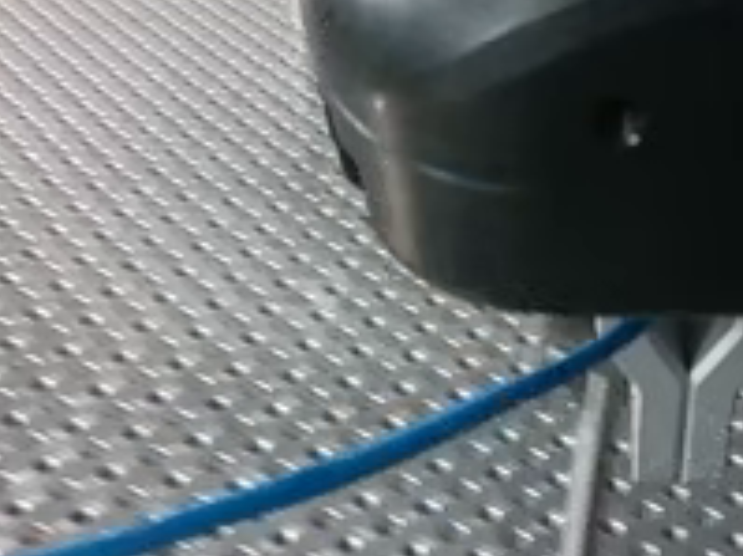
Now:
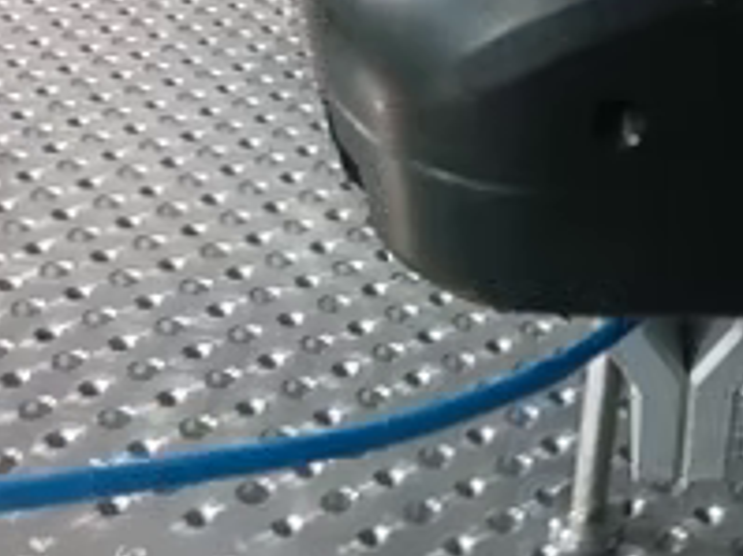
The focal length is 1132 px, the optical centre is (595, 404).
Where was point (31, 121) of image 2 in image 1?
[65, 288]
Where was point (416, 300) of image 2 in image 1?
[413, 467]
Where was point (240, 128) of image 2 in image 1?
[256, 290]
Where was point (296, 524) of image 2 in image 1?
out of view
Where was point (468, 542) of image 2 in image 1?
out of view
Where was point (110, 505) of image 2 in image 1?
out of view
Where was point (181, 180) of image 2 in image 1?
[200, 347]
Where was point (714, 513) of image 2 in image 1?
out of view
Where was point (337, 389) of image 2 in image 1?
out of view
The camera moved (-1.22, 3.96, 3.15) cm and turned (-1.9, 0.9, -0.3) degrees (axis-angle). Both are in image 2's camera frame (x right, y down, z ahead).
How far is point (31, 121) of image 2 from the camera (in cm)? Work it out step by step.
Match in image 1: (65, 288)
Lens distortion: small
Without the rotation = (65, 288) rotated by (1.9, -0.9, 0.3) degrees = (42, 246)
Parallax in y = 246 - 121 = 125 px
Pixels from centre = 246 - 404 = -158 px
Depth = (focal length * move down - pixels from centre * move ahead) / parallax = (1132 * 3.96 - (-158) * 3.15) / 125 = (4482.72 - (-497.7)) / 125 = 4980.42 / 125 = 39.8 cm
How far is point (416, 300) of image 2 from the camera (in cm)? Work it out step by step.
Match in image 1: (413, 467)
Lens distortion: small
Without the rotation = (413, 467) rotated by (1.9, -0.9, 0.3) degrees = (395, 429)
Parallax in y = 429 - 300 = 129 px
Pixels from centre = 429 - 404 = 25 px
Depth = (focal length * move down - pixels from centre * move ahead) / parallax = (1132 * 3.96 - 25 * 3.15) / 129 = (4482.72 - 78.75) / 129 = 4403.97 / 129 = 34.1 cm
